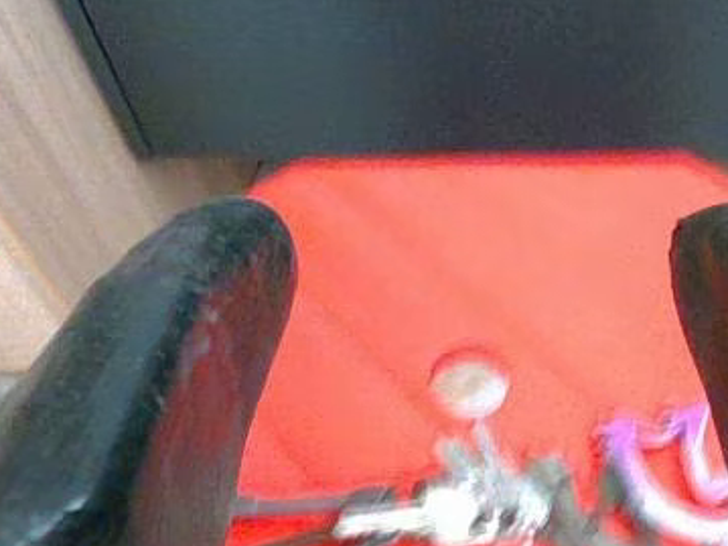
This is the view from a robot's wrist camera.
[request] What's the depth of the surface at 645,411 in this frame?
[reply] 11.9 inches.
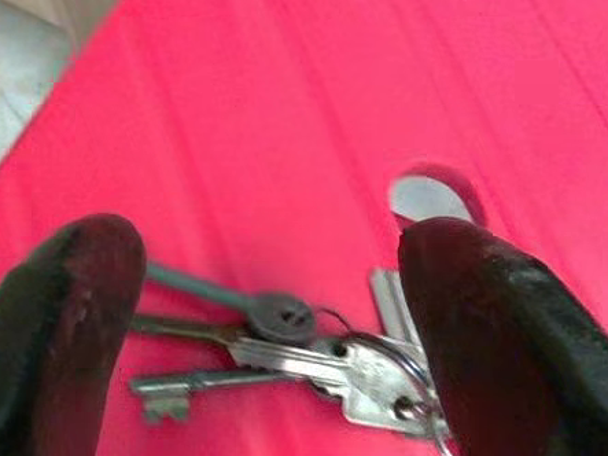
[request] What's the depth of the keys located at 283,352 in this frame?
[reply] 5.0 inches.
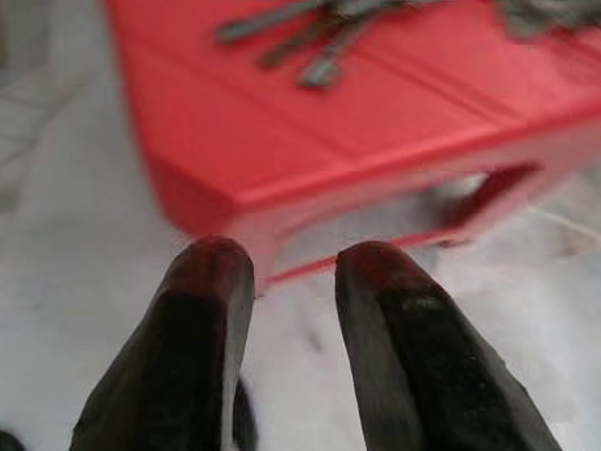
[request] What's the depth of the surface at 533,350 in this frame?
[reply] 26.3 inches.
